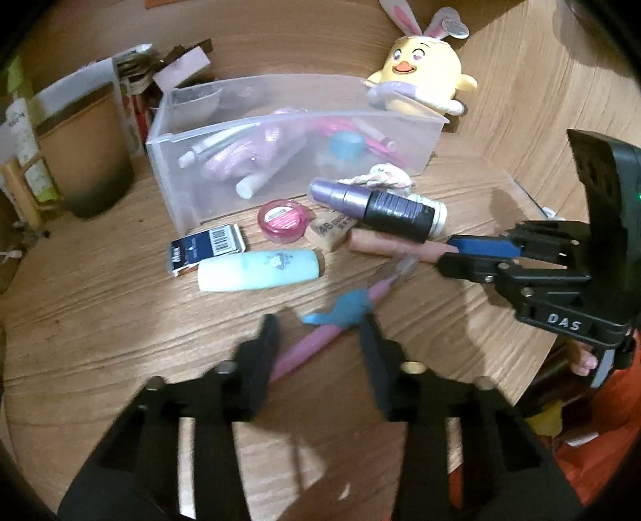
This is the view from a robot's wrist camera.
[request] Taking 30 cm as the threshold, is the pinkish-brown lip gloss tube at (384, 245) beyond it from the camera?
[reply] Nope.
[request] Work out how far pixel (155, 261) is from the blue ornament at (350, 309). (in centimetres) Leave out the unit.
[reply] 13.6
[request] Report the depth value at the mint bottle at (261, 275). (in centimetres) Leave out the unit.
[reply] 13.6
[request] What depth does the camera see the blue ornament at (350, 309) at? (in centimetres) Leave out the unit.
[reply] 13.1
[request] Please verify whether the lens is less than 6 cm from the dark purple bottle at (384, 204).
[reply] Nope.
